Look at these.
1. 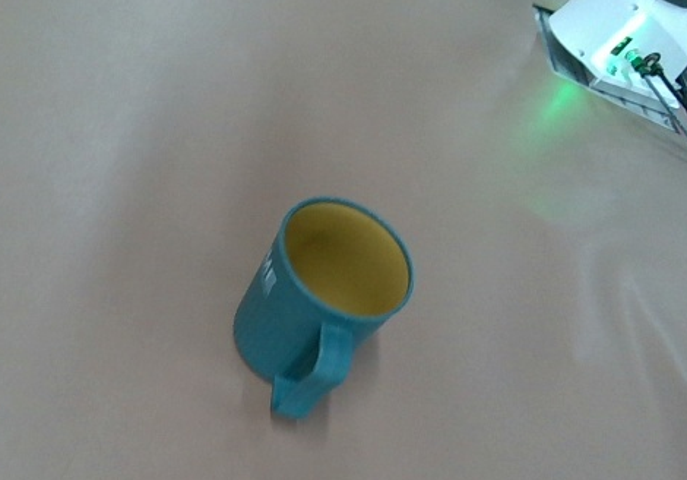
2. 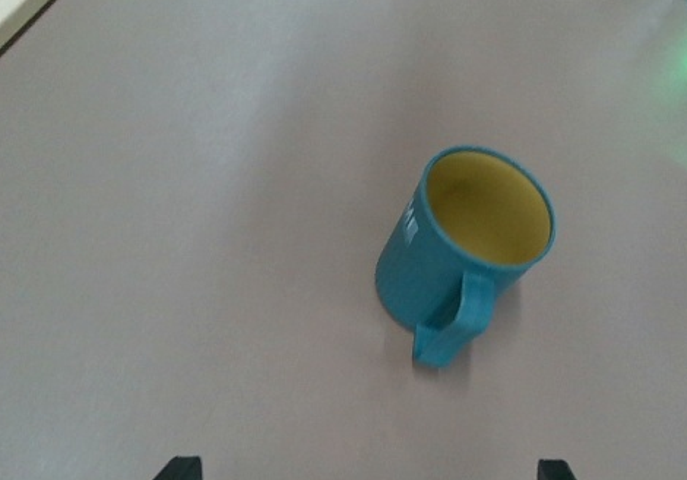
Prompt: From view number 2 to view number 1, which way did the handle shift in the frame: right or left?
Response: left

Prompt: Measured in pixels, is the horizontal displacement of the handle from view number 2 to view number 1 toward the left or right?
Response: left

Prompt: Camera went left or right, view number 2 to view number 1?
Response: right

